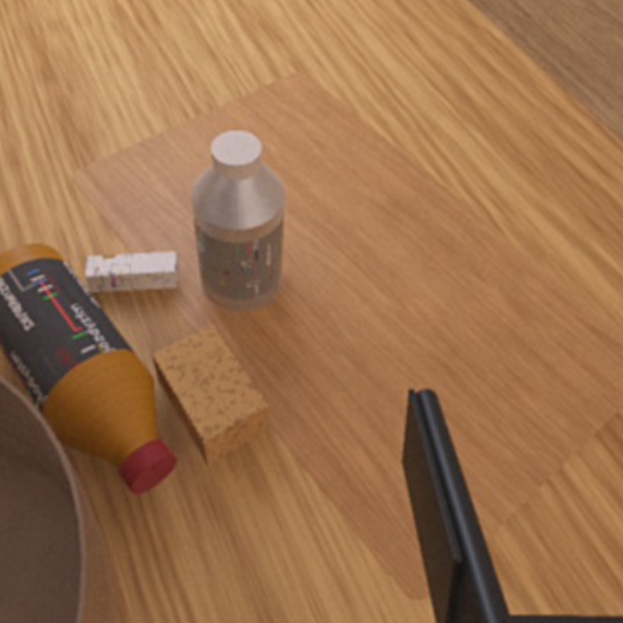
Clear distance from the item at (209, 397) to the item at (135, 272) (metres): 0.061
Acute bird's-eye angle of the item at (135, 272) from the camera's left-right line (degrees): 6
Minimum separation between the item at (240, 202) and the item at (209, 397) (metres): 0.035
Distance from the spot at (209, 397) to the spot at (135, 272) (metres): 0.122
